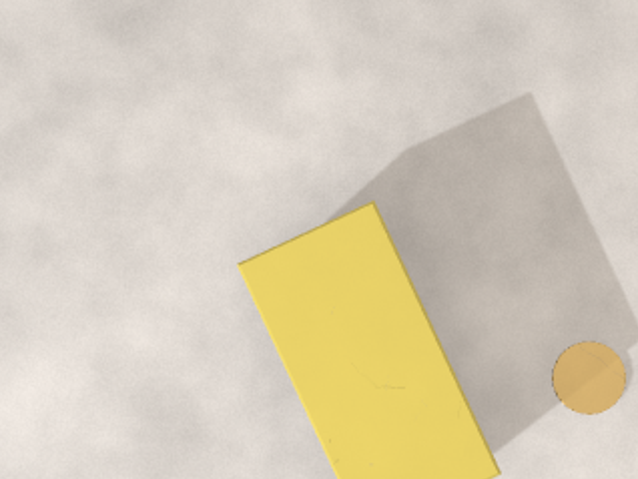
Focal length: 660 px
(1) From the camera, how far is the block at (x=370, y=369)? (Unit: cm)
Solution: 19.4 cm
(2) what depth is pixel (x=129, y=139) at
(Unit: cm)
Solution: 25.6 cm
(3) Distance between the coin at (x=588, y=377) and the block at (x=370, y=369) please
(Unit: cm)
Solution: 8.1 cm
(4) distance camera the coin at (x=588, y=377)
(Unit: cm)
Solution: 21.3 cm
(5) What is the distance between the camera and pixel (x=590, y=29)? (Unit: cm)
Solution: 23.6 cm
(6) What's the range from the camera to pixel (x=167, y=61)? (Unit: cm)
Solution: 25.8 cm
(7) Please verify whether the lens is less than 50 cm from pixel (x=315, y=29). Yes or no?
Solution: Yes
